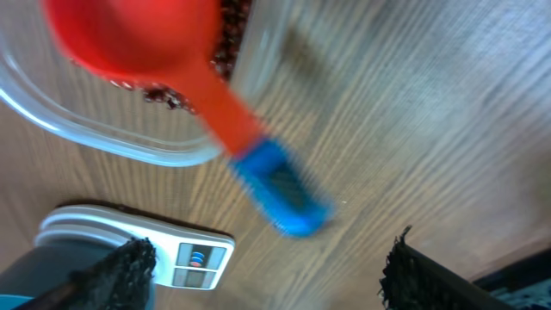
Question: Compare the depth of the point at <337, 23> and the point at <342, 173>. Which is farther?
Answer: The point at <342, 173>.

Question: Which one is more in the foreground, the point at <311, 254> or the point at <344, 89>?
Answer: The point at <344, 89>.

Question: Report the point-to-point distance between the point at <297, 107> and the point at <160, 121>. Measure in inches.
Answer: Around 4.4 inches.

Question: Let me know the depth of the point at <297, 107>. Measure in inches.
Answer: Around 8.1 inches.

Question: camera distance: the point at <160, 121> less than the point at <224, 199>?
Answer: Yes.

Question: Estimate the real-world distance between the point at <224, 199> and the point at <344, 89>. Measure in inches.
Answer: Around 6.5 inches.

